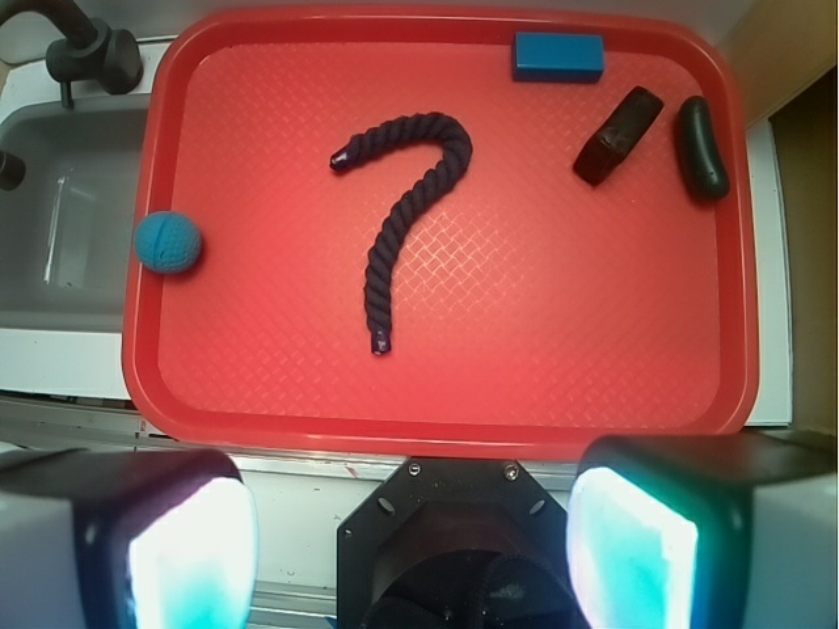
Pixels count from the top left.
> The black box at [619, 135] — how long is it? Roughly is fine.
Somewhere around 0.06 m.
> Compare the depth of the black box at [619, 135] and the grey sink at [67, 248]; which is closer to the camera?
Looks like the black box.
> what length is the flat blue block at [557, 58]
Roughly is fine.
Approximately 0.06 m.
> Work out how far the dark tap at [78, 53] is from the camera's viewpoint. Roughly is fine.
Somewhere near 0.28 m.
> width check, the black box at [619, 135] vs 0.05 m: is it wider
Reply YES or NO.
NO
> Along the viewing direction, how far away is the red tray at [262, 380]? Roughly is fine.
Estimated at 0.29 m.
